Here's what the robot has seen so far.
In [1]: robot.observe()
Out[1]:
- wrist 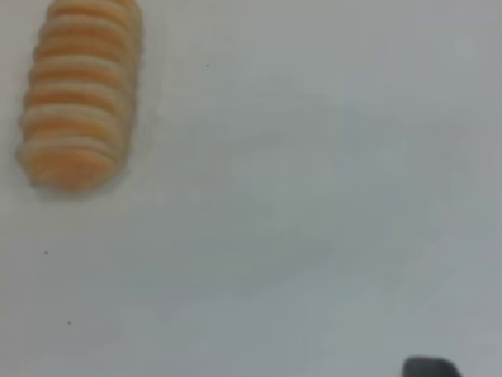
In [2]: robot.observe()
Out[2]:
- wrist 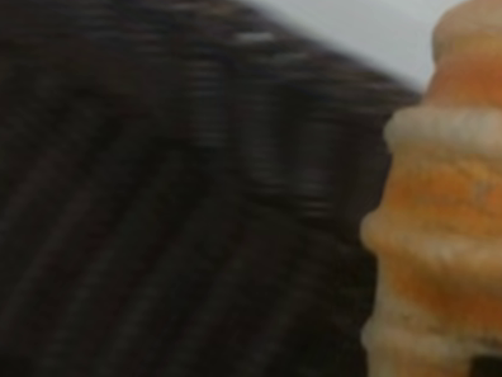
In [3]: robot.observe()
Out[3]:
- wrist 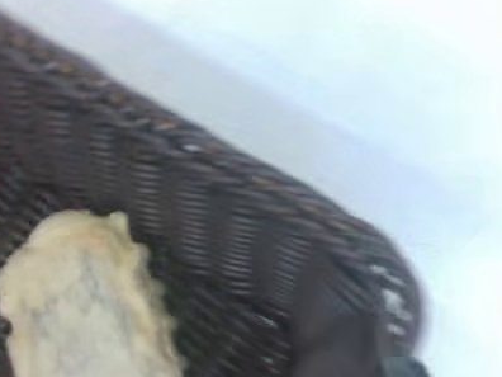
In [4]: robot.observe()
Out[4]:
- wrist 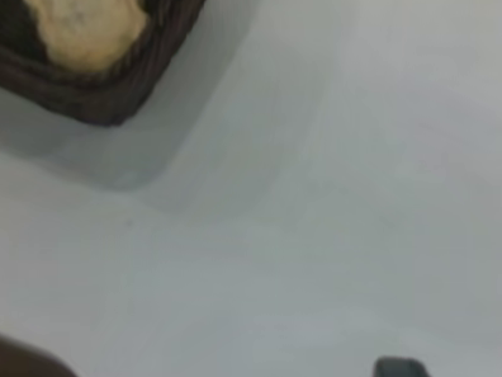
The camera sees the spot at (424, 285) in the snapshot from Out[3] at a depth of 0.351 m.
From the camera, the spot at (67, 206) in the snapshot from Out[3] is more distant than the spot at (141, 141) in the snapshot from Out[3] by 0.071 m.
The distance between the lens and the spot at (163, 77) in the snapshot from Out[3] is 0.387 m.
